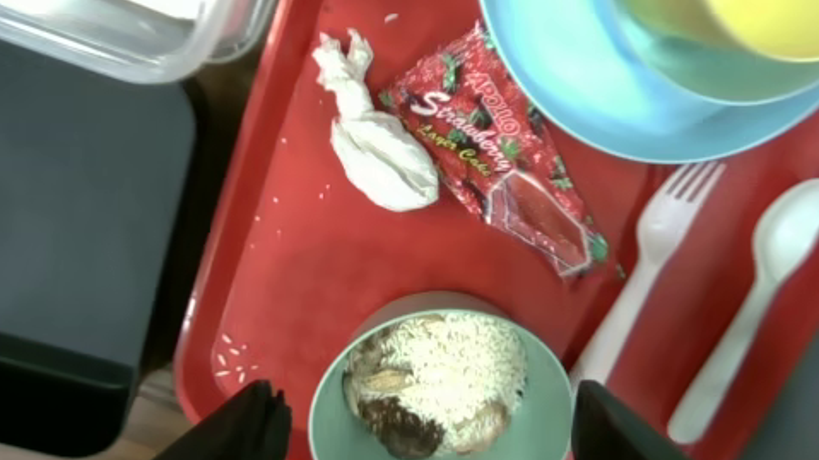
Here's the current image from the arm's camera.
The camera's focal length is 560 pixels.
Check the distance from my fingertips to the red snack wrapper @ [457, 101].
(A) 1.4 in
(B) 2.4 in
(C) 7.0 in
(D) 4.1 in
(C) 7.0 in
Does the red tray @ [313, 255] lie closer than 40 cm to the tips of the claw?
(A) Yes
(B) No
(A) Yes
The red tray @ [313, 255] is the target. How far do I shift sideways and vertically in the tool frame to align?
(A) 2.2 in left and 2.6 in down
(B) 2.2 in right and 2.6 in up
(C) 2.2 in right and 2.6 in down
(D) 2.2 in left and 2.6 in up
(A) 2.2 in left and 2.6 in down
